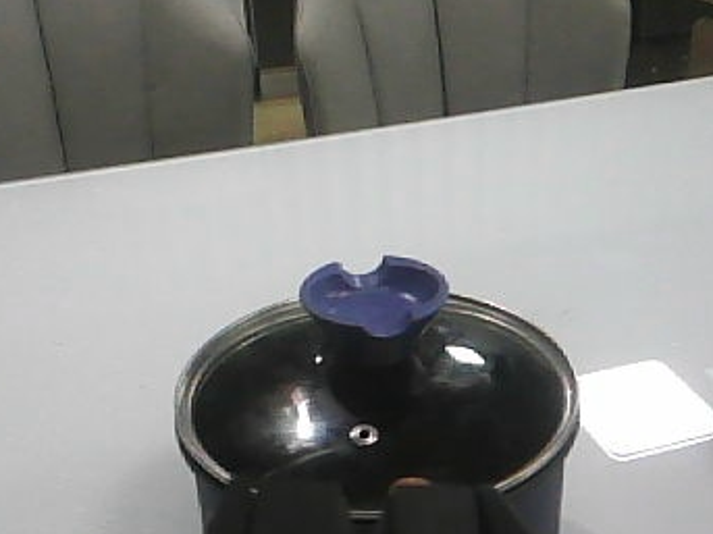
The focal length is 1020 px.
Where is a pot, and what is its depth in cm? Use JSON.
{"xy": [368, 383], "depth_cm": 41.5}
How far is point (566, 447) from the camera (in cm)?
40.3
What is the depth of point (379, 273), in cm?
43.7
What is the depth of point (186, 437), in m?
0.409
